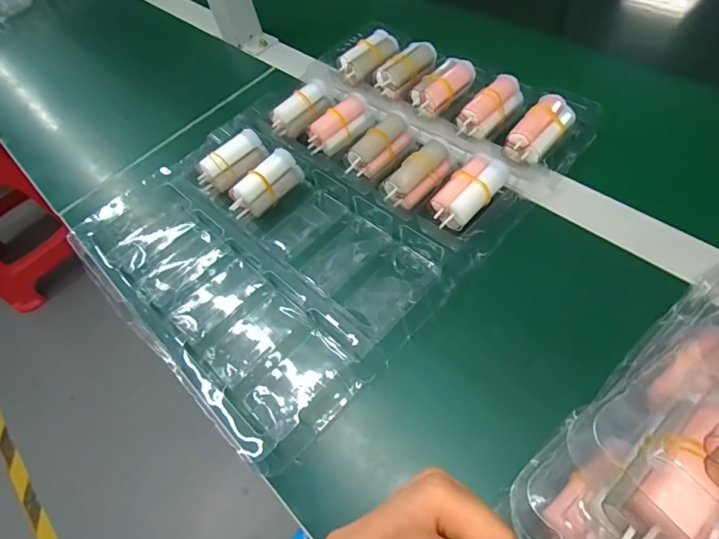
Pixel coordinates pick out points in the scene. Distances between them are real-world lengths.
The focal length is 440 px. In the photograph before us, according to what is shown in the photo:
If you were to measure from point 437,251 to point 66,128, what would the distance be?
66.4 centimetres

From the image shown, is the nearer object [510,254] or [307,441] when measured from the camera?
[307,441]

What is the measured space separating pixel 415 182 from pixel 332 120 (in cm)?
10.8

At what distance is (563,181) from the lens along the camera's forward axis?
1.206 feet

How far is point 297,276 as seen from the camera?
35.2cm

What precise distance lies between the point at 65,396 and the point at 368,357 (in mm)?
1037

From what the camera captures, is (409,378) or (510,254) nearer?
(409,378)

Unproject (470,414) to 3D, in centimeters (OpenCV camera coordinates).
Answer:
(7.7, 10.0, 30.5)

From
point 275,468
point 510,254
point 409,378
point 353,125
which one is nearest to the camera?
point 275,468

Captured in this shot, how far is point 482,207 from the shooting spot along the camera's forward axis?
34.5 cm

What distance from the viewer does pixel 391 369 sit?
1.011 ft

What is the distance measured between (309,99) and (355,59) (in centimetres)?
7.2

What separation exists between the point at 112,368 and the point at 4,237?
36.9 centimetres

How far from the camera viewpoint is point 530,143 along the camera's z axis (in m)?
0.361

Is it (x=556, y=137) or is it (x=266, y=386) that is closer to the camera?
(x=266, y=386)

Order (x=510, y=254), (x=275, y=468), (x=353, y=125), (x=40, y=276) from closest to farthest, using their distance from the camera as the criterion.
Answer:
(x=275, y=468) → (x=510, y=254) → (x=353, y=125) → (x=40, y=276)

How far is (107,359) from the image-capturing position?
1.033 m

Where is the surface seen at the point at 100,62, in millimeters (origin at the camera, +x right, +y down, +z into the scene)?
(-410, -328, 696)

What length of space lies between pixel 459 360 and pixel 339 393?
8.9 cm

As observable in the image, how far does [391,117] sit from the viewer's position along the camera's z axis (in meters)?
0.397

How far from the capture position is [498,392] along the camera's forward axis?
30.8 centimetres

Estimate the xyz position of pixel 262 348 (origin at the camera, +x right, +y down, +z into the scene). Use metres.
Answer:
(-0.073, 0.059, 0.330)

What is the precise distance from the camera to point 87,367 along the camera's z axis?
103.6 cm
